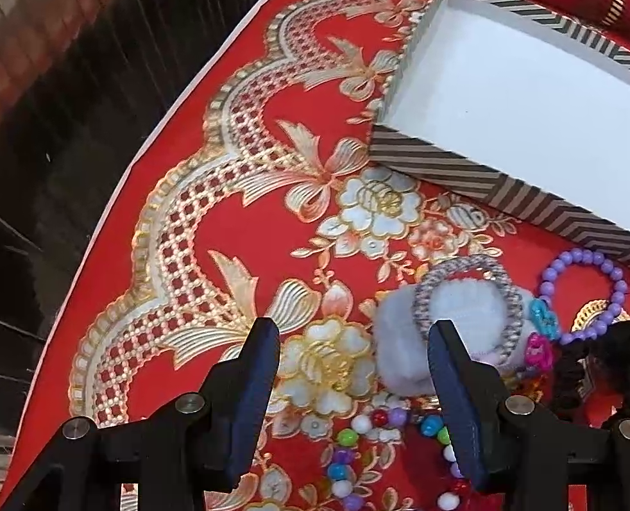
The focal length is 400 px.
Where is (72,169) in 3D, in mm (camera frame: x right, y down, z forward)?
(-229, -76, 314)

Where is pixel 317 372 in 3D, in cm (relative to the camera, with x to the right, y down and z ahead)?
(0.1, 6.0, 19.8)

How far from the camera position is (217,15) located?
1.437 ft

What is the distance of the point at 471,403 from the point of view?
0.260 ft

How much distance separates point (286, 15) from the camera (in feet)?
1.033

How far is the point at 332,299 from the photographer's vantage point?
212 mm

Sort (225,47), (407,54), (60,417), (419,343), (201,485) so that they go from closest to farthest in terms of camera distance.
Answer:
(201,485)
(419,343)
(60,417)
(407,54)
(225,47)

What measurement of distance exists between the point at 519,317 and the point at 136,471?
163mm

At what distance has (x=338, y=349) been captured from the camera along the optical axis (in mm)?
202

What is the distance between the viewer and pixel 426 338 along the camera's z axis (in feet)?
0.508

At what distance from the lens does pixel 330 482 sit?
0.175m

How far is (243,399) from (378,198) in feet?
0.567

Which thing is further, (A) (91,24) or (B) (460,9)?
(B) (460,9)

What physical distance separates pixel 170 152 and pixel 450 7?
29.0 centimetres

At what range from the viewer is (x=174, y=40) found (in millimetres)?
384

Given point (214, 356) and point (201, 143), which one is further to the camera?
point (201, 143)

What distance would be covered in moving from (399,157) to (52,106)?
0.933ft

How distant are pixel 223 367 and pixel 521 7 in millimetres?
384

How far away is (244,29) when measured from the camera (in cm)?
31.2

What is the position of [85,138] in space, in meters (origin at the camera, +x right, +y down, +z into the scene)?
(-0.219, -0.107, 0.318)

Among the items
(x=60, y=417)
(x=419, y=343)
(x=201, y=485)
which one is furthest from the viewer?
(x=60, y=417)

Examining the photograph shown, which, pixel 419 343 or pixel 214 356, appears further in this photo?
pixel 214 356

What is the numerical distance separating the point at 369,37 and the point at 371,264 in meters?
0.206
